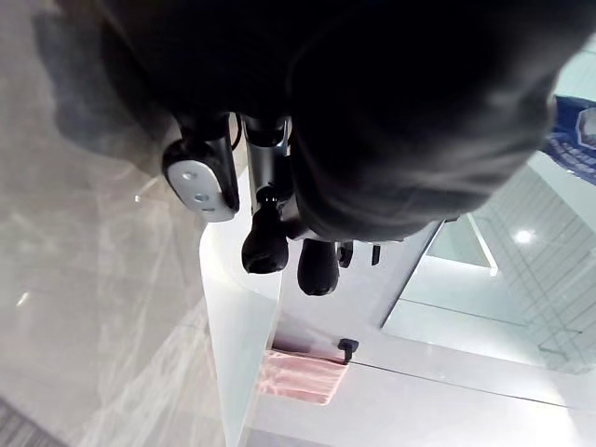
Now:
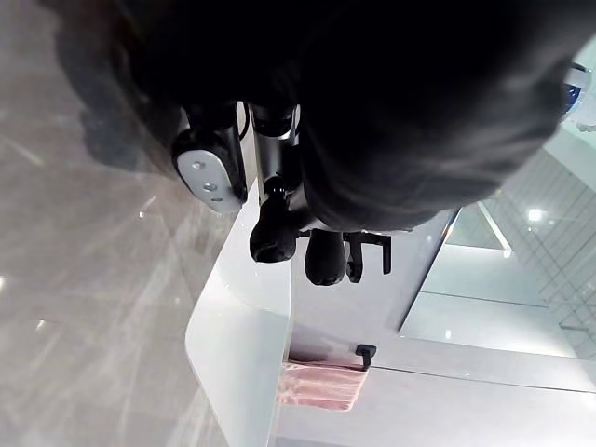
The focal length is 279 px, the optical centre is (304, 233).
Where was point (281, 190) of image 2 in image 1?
moved
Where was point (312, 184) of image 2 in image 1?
on the gripper
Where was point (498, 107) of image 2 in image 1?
on the gripper
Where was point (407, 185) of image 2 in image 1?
on the gripper
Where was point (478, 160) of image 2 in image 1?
on the gripper
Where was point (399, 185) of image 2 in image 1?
on the gripper
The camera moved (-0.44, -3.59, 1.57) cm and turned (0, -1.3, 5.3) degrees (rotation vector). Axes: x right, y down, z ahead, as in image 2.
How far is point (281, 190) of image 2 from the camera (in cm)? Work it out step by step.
In image 1: it moved, so can't triangulate
Depth ≈ 10.2 cm
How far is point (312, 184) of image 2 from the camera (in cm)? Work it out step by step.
In image 1: it moves with the camera, so can't triangulate
Depth ≈ 7.1 cm
